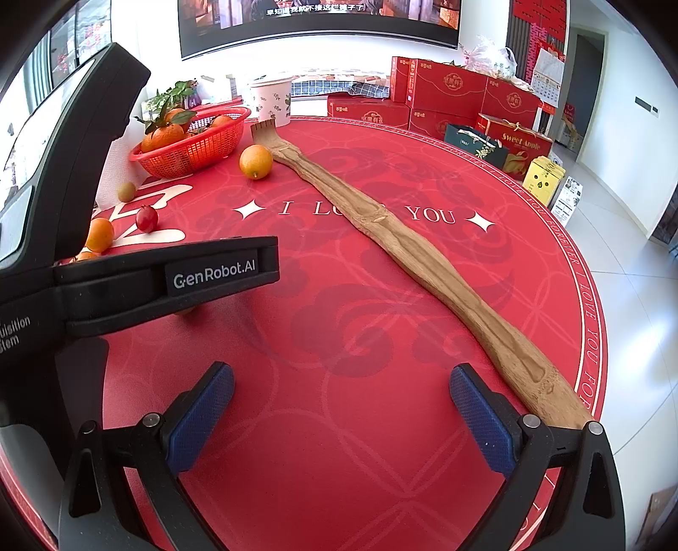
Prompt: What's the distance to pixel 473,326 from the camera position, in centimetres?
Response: 12.4 centimetres.

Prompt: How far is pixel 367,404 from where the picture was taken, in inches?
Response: 4.2 inches.

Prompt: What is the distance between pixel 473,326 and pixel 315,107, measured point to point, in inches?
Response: 62.8 inches.

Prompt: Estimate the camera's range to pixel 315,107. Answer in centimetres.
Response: 126.1 centimetres.

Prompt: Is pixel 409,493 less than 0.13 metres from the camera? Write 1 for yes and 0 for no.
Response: 1

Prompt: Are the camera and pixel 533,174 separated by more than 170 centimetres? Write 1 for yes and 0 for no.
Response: 0

